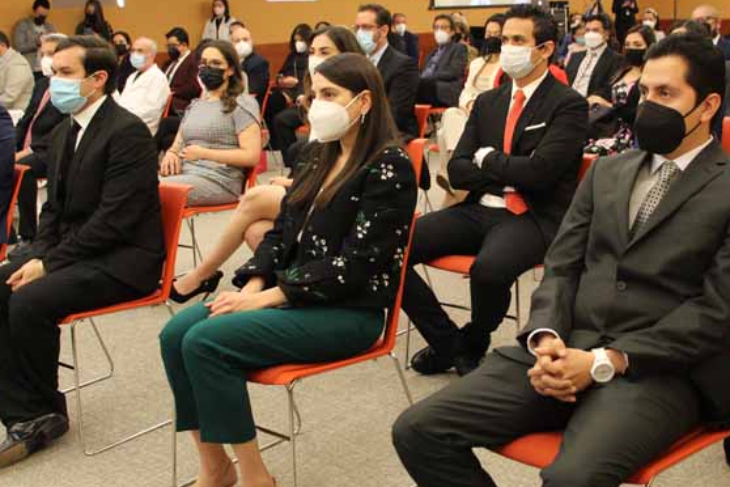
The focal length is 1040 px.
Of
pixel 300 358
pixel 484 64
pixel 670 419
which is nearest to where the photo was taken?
pixel 670 419

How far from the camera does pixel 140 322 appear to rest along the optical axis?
490 cm

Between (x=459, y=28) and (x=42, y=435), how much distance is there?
28.1 ft

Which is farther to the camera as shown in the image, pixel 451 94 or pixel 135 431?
pixel 451 94

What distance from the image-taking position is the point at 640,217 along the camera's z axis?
235 cm

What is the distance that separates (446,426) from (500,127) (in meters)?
2.00

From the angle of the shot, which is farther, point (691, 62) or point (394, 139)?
point (394, 139)

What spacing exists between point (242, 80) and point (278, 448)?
7.22 feet

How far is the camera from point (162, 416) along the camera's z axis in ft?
12.5

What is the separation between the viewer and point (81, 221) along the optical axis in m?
3.63

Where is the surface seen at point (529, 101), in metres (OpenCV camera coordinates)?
(0.62, -0.54, 3.92)

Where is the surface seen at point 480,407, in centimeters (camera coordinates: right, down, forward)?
(25, 35, 221)

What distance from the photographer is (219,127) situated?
5.08m

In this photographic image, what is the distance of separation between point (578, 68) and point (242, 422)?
475cm

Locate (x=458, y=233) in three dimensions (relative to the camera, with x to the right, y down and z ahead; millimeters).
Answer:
(347, -36, 3849)

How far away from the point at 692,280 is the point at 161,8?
11400 mm

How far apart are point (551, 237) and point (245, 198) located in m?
1.36

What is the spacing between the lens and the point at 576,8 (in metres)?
19.5

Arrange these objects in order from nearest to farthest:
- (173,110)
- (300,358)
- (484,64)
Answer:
(300,358) < (484,64) < (173,110)

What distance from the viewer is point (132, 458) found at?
3.46 m

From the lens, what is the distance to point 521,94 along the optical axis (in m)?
4.00

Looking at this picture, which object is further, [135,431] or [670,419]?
[135,431]

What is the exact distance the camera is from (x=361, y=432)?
353 cm
